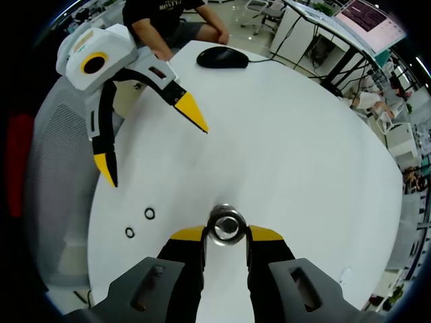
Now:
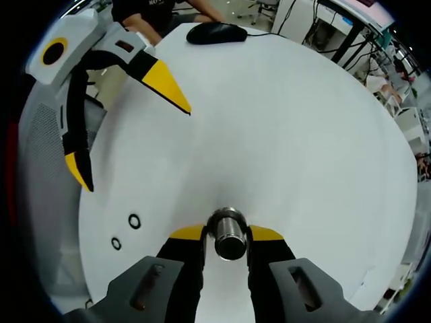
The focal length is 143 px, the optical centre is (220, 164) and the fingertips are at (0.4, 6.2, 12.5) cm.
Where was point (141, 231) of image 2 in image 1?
[155, 222]
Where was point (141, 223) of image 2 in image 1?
[155, 215]
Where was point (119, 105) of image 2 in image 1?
[137, 114]
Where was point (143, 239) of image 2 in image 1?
[155, 229]
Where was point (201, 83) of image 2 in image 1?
[209, 105]
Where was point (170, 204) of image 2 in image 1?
[180, 200]
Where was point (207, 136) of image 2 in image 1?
[213, 147]
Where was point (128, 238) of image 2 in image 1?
[142, 228]
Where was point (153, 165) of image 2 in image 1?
[169, 168]
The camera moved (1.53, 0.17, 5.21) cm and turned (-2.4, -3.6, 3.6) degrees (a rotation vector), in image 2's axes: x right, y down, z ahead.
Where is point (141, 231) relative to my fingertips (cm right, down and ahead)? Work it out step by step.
Match in image 1: (155, 222)
Lens distortion: too large to triangulate
Estimated depth ≈ 13.5 cm
Right of the camera ≈ -9.1 cm
Down from the camera ≈ 7.9 cm
Offset = (right, down, depth) − fingertips = (-9.1, 7.9, 13.5) − (0.4, 6.2, 12.5) = (-9.5, 1.7, 1.0) cm
Between the fingers? no
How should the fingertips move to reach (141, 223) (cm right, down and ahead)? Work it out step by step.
Match in image 1: (155, 215)
Lens distortion: too large to triangulate
Estimated depth ≈ 13.7 cm
Right of the camera ≈ -9.2 cm
Down from the camera ≈ 6.8 cm
Offset = (right, down, depth) − fingertips = (-9.2, 6.8, 13.7) − (0.4, 6.2, 12.5) = (-9.6, 0.6, 1.2) cm
Between the fingers? no
